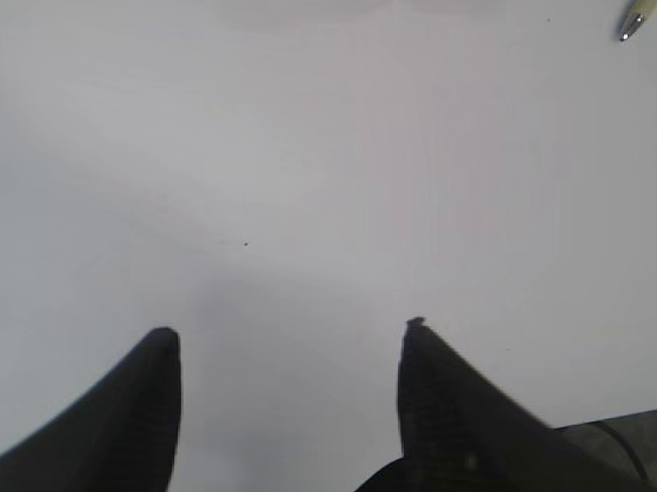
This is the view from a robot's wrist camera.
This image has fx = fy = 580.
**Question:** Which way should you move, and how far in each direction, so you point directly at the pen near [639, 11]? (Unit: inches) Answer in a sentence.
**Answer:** Slide 8 inches to the right and 2 inches up.

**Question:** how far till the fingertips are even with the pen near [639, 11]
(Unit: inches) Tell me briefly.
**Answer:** The pen near [639, 11]: 10 inches.

